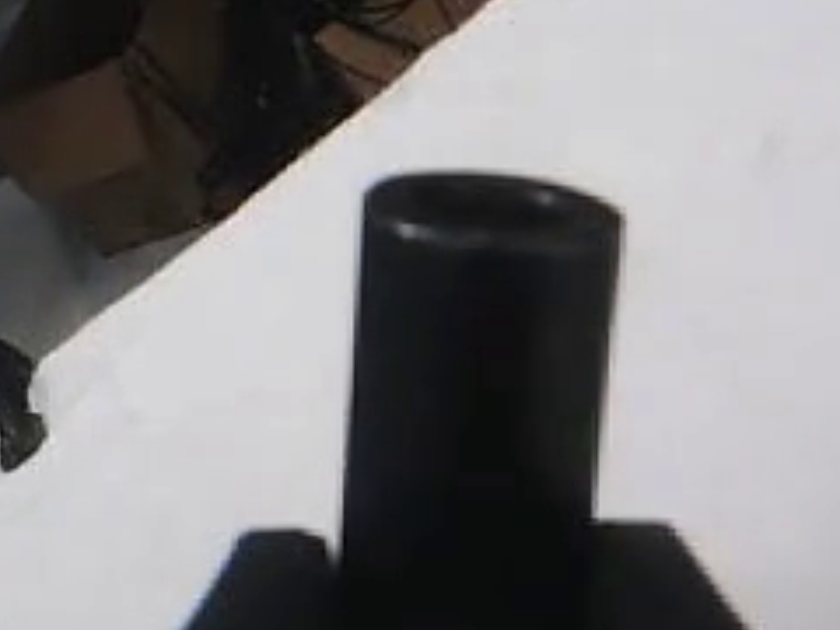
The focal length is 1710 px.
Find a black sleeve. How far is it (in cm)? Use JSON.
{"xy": [481, 355], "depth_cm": 10.8}
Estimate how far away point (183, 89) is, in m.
2.074
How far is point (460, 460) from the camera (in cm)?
10.9
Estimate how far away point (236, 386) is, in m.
0.634
